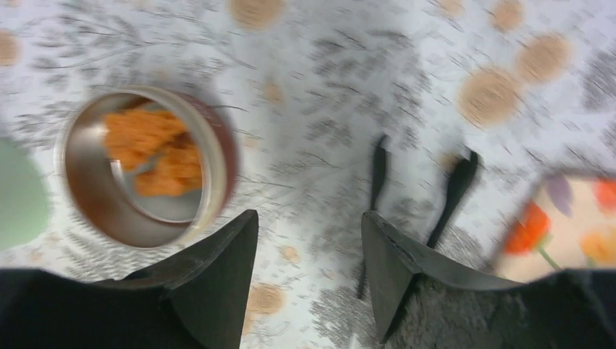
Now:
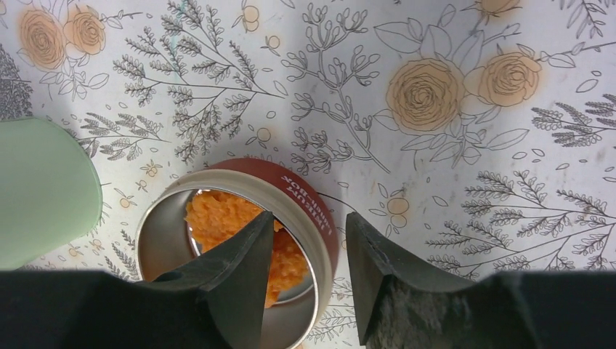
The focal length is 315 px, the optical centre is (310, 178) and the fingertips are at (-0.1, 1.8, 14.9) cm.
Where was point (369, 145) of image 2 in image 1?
[234, 54]
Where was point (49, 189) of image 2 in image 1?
out of view
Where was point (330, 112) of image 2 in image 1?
[200, 40]
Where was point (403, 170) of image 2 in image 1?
[264, 62]
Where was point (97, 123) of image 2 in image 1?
[31, 121]
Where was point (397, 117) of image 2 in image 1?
[245, 25]
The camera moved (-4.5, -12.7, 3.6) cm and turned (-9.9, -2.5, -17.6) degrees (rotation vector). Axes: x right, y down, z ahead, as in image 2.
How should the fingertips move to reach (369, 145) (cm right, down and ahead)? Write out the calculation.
Match in image 1: (234, 54)
Lens distortion: small
Without the rotation = (234, 54) rotated by (9.9, 2.5, 17.6) degrees = (295, -30)
Parallax in y = -30 − 145 = -175 px
Pixels from centre = -30 − 178 = -208 px
Depth = (focal length × move down − pixels from centre × move ahead) ÷ parallax = (315 × (-12.7) − (-208) × 3.6) ÷ (-175) = (-4000.5 − (-748.8)) ÷ (-175) = -3251.7 ÷ (-175) = 18.6 cm
Right of the camera = (x − centre x) × depth ÷ focal length = (369 − 310) × 18.6 ÷ 315 = 3.5 cm
Down from the camera = (y − centre y) × depth ÷ focal length = (145 − 178) × 18.6 ÷ 315 = -1.9 cm
Offset = (right, down, depth) − fingertips = (3.5, -1.9, 18.6) − (-0.1, 1.8, 14.9) = (3.6, -3.7, 3.7) cm
Is that point where the fingertips would close? no
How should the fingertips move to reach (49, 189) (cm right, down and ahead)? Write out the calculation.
Match in image 1: out of view, so can't triangulate
Depth ≈ 21.0 cm
Right of the camera ≈ -17.7 cm
Down from the camera ≈ 0.8 cm
Offset = (right, down, depth) − fingertips = (-17.7, 0.8, 21.0) − (-0.1, 1.8, 14.9) = (-17.6, -1.0, 6.1) cm
Is that point where the fingertips would close? no
